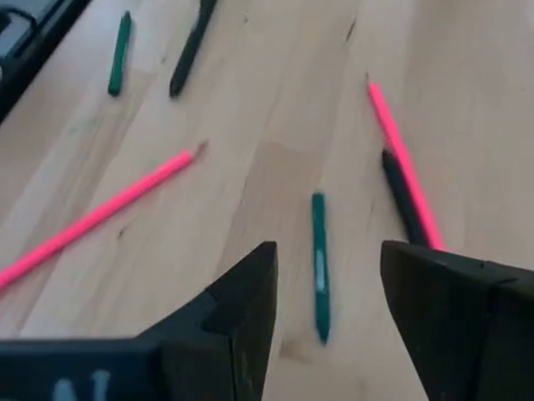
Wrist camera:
Input: Are my finger tips less than 20 cm off from the pink pencil located at (175, 165)? (Y/N)
Output: Y.
Input: Along the approach axis only, how far from the fingertips to the black pencil located at (195, 33)? Roughly is fine.
Output: 23 cm.
Input: The black pencil located at (195, 33), left of the hand or right of it?
Output: Left.
Input: Robot, how far up or down in your own frame do you need to shift to line up with the black pencil located at (195, 33)? Roughly is fine.
Output: Up 8 cm.
